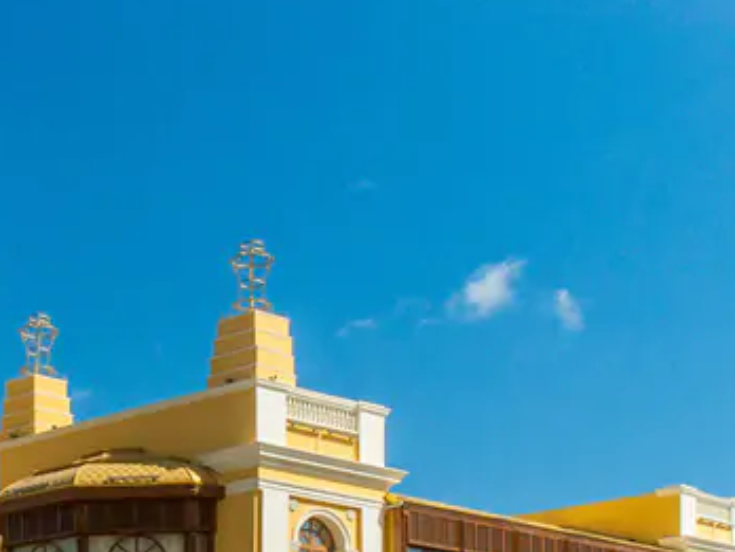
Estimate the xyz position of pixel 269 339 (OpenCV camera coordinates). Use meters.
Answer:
(-2.31, 1.49, 43.82)

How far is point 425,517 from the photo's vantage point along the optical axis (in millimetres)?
45561

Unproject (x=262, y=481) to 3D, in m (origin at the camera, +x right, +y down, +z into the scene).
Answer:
(-2.30, 4.53, 41.09)

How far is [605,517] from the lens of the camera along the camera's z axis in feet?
189

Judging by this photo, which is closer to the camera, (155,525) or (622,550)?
(155,525)

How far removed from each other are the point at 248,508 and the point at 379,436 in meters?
5.11

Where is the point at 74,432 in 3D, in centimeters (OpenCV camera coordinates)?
(-727, 389, 4592)

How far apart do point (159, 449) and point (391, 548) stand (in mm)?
6041

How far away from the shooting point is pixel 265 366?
4349 cm

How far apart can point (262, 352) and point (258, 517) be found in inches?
170

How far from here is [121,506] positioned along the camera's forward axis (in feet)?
136

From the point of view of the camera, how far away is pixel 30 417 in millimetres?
50086

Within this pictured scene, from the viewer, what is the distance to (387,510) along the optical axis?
146 ft

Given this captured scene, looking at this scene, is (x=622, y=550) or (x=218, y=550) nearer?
(x=218, y=550)

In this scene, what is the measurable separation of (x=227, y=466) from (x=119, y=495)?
99.1 inches

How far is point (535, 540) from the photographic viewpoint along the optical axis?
163 feet

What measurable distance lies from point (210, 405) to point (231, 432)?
1.01 meters

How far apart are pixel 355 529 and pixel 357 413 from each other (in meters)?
2.88

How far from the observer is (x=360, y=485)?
43.8 m

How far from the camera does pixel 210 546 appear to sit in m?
41.6
